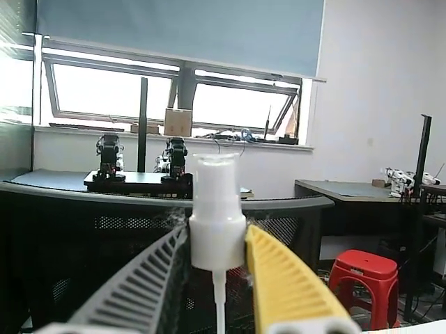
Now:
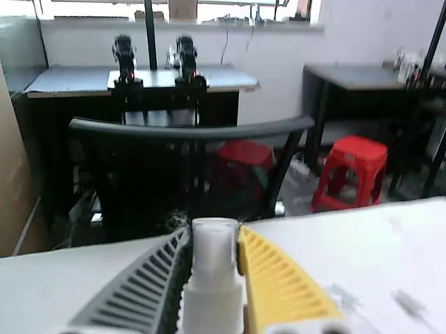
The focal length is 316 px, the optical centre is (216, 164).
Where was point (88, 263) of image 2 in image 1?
out of view
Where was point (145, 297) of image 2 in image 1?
on the gripper
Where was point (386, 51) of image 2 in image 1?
[374, 168]
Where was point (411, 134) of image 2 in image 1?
[417, 251]
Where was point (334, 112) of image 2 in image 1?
[331, 226]
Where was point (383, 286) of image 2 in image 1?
out of view
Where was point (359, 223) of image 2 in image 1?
out of view
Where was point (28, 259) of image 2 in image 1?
out of view
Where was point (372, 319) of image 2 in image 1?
out of view
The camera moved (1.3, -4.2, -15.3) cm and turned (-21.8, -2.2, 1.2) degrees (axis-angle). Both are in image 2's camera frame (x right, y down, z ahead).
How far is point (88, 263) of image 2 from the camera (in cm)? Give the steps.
Match in image 1: out of view, so can't triangulate
Estimated depth: about 48.9 cm
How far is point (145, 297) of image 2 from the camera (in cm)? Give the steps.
Match in image 1: it moves with the camera, so can't triangulate
Estimated depth: about 8.7 cm
